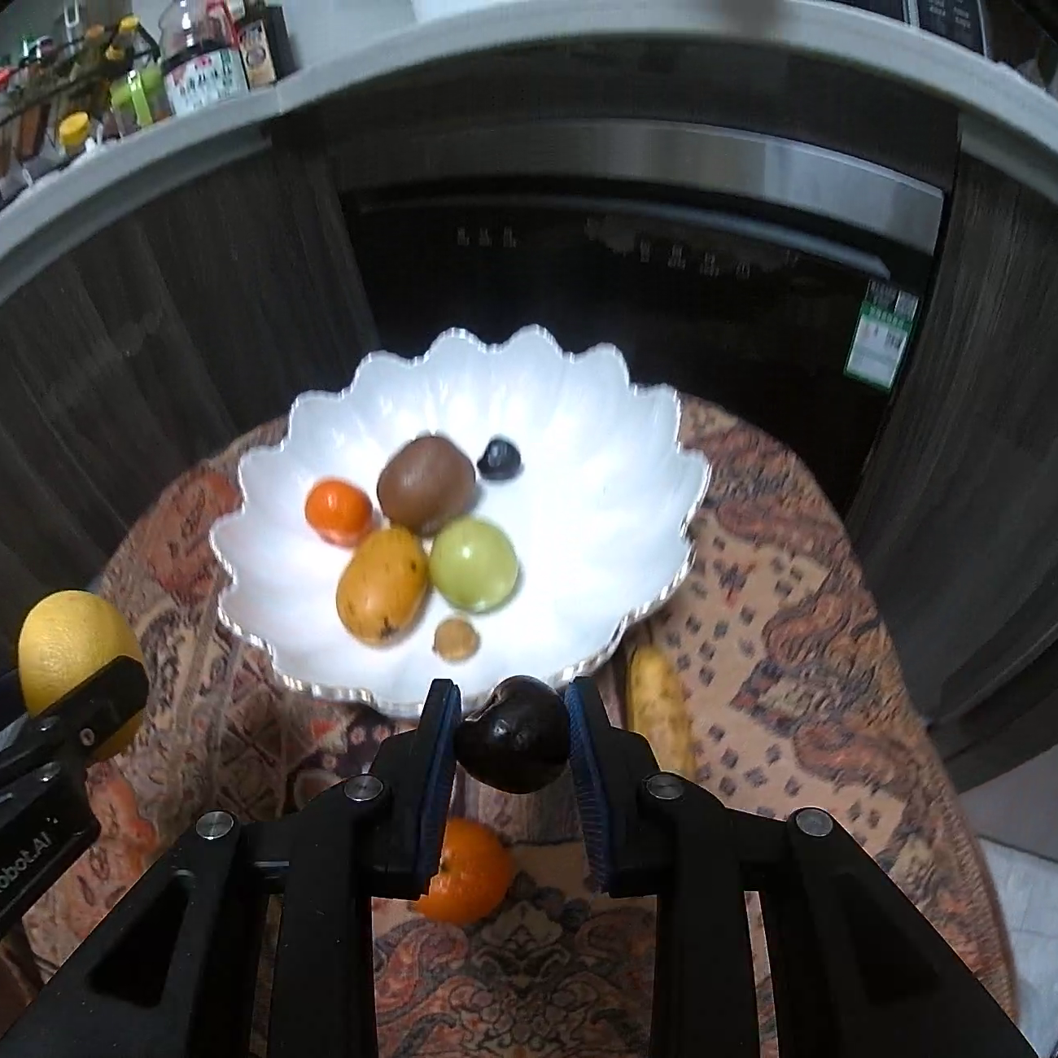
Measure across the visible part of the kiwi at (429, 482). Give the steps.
Real size ≈ 6.0 cm
Opposite edges: (391, 521), (461, 451)
Size in the image = sqrt((461 - 391)^2 + (521 - 451)^2) = 99 px
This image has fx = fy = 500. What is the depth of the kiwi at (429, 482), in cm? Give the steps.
Distance = focal length * real size / size in the image = 500 * 6.0 / 99 = 30.3 cm
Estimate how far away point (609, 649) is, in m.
0.19
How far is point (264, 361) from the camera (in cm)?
52.7
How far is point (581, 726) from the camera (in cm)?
9.7
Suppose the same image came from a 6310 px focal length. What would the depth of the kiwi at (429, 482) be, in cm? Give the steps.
Distance = focal length * real size / size in the image = 6310 * 6.0 / 99 = 382.4 cm
